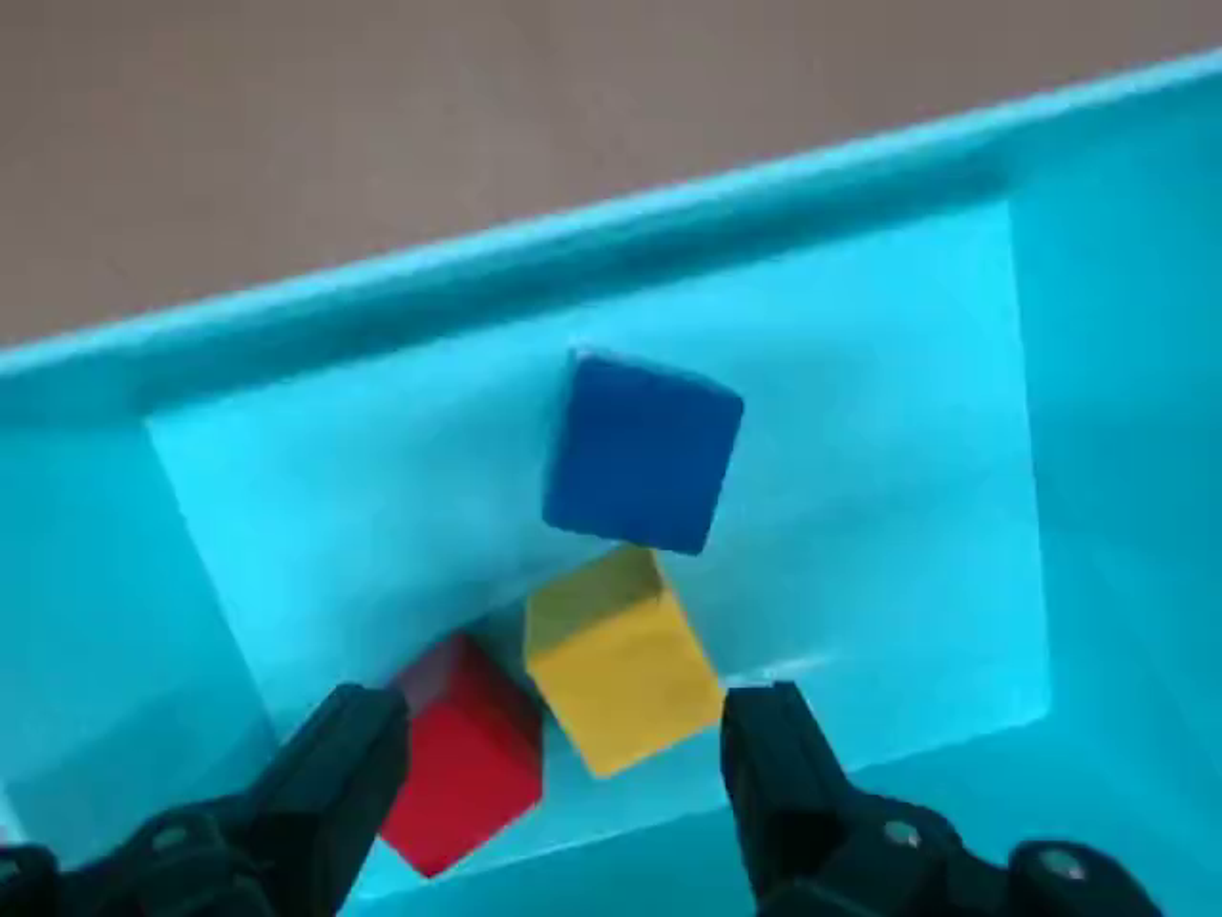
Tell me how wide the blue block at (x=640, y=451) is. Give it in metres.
roughly 0.049 metres
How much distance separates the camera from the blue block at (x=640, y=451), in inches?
roughly 8.2 inches
